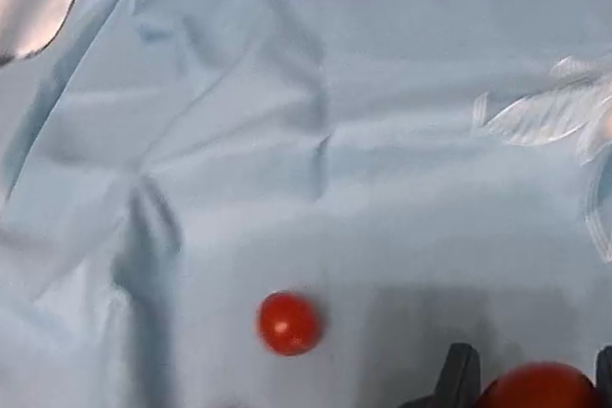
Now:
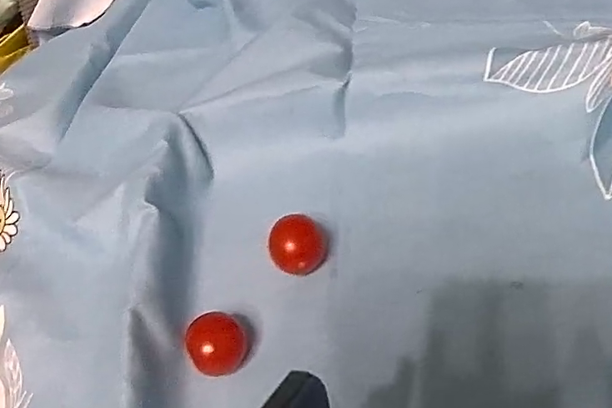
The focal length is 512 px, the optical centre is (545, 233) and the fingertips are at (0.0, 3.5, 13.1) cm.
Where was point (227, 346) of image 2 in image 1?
out of view
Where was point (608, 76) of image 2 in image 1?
[602, 125]
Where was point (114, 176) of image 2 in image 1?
[74, 248]
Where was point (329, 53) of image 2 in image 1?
[302, 100]
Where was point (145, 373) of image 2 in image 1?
out of view
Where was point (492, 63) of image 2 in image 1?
[482, 114]
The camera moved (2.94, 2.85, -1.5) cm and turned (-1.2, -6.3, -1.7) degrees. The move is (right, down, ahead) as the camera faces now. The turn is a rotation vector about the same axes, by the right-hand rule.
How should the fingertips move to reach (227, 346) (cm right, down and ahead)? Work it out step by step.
In image 1: out of view, so can't triangulate
Depth by eye ≈ 17.7 cm
Right of the camera ≈ -13.0 cm
Down from the camera ≈ 4.6 cm
From the fingertips = (right, down, depth) - fingertips = (-13.0, 4.6, 17.7) - (0.0, 3.5, 13.1) = (-13.0, 1.1, 4.6) cm
Between the fingers? no
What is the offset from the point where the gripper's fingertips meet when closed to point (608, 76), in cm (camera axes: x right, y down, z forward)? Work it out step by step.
In image 1: (602, 125)
Lens distortion: small
Corrected for the turn = (602, 125) rotated by (1.2, 6.3, 1.7) degrees = (664, 114)
Parallax in x = 664 - 608 = 56 px
Pixels from centre = 664 - 545 = 119 px
Depth = (focal length * move right - pixels from centre * move ahead) / parallax = (512 * 2.94 - 119 * (-1.5)) / 56 = (1505.28 - (-178.5)) / 56 = 1683.78 / 56 = 30.1 cm
Right of the camera ≈ 3.9 cm
Down from the camera ≈ -9.6 cm
From the fingertips = (right, down, depth) - fingertips = (3.9, -9.6, 30.1) - (0.0, 3.5, 13.1) = (3.9, -13.1, 17.0) cm
Between the fingers? no
